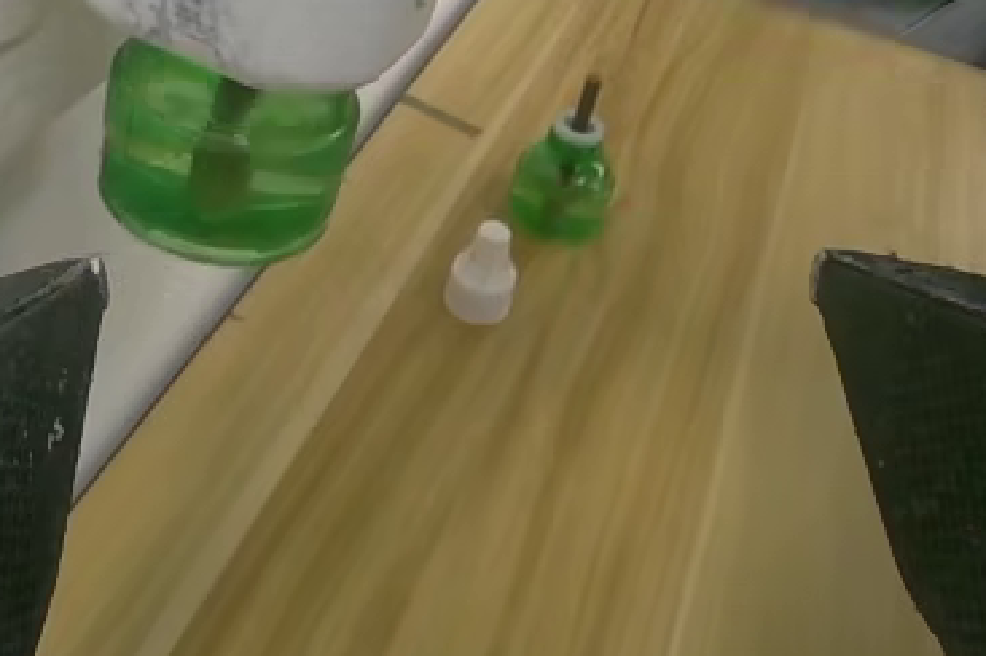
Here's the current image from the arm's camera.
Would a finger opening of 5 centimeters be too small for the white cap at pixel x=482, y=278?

no

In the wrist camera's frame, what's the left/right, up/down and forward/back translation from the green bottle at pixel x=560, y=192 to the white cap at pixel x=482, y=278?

left: 3.7 centimeters / down: 3.3 centimeters / back: 4.0 centimeters

